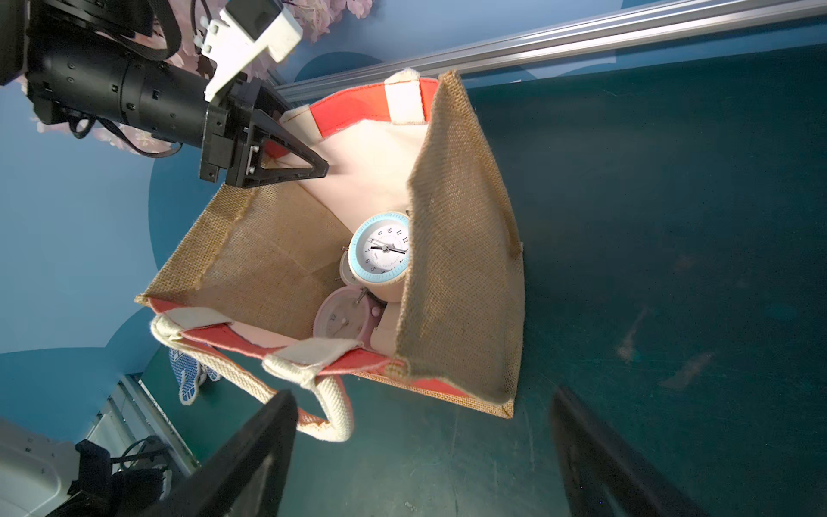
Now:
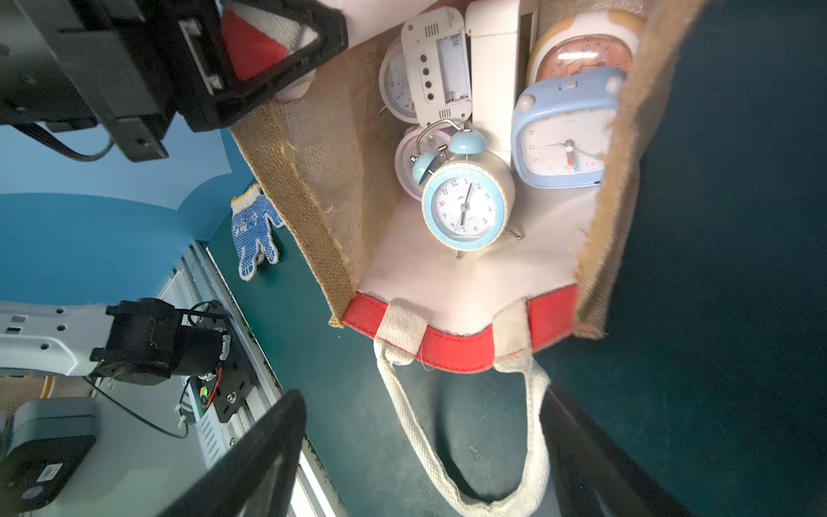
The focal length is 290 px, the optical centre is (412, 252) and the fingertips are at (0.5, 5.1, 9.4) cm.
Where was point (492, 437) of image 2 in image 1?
[420, 487]
